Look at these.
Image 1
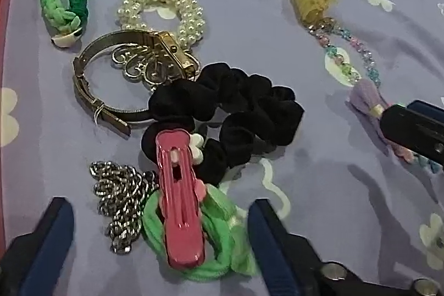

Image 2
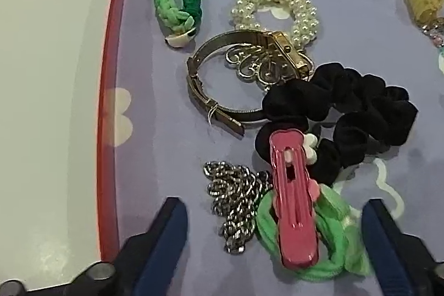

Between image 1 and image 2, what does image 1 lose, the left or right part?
left

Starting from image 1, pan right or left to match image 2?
left

